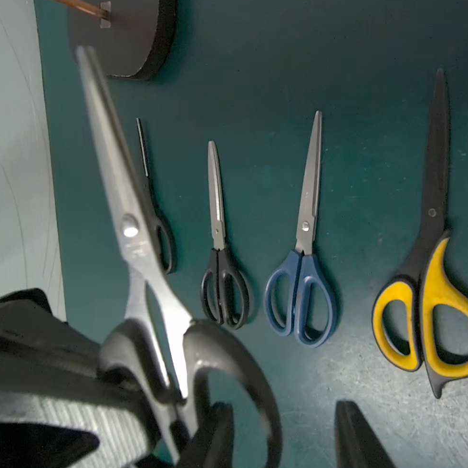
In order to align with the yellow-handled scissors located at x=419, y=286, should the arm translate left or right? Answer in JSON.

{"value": "right"}

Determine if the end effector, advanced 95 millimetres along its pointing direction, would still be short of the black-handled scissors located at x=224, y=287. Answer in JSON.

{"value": true}

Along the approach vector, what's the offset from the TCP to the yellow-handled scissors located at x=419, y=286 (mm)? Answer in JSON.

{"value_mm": 112}

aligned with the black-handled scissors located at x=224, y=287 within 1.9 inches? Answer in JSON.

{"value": false}

